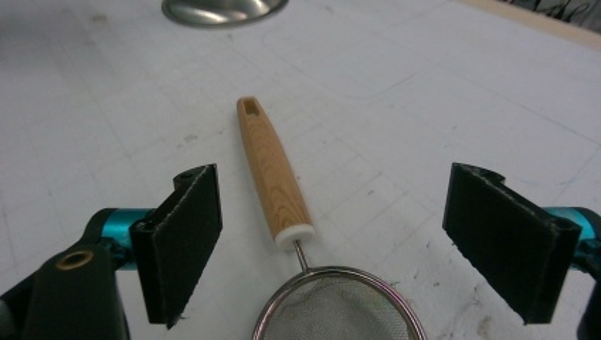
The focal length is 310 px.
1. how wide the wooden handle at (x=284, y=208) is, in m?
roughly 0.021 m
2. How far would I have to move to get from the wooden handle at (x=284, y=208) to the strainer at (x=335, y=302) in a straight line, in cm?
roughly 4.9 cm
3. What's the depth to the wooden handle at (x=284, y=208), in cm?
roughly 15.1 cm
